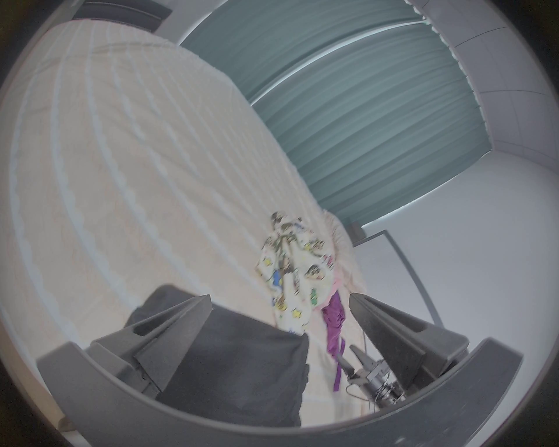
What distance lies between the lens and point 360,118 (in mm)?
1134

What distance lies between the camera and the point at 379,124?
1.115 metres

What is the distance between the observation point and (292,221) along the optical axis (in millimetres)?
428

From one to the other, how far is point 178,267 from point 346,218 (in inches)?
68.38

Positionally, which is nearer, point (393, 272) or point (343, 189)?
point (393, 272)

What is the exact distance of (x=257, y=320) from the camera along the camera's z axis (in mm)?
217

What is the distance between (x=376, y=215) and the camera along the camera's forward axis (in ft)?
5.063

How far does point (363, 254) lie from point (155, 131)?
147.5 centimetres

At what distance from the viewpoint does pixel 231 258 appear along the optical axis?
10.27 inches

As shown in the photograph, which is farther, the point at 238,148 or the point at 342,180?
the point at 342,180

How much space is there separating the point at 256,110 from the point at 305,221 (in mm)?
1341

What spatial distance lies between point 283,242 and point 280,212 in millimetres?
107

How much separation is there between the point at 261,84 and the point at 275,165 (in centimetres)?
117.0

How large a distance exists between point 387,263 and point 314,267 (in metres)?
1.002

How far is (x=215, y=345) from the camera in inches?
5.48

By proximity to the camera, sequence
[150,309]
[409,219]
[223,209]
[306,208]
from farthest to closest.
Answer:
1. [409,219]
2. [306,208]
3. [223,209]
4. [150,309]

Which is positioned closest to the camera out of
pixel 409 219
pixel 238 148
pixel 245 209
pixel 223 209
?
pixel 223 209

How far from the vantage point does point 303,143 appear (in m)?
1.384

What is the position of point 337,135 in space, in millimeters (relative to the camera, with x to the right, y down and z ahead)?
(567, -849, 1268)

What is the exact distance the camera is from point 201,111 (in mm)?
381

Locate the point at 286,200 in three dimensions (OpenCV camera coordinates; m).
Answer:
(0.034, -0.096, 0.640)

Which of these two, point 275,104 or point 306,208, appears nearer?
point 306,208

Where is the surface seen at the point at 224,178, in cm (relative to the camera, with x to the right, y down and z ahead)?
(-13.2, -10.8, 34.5)
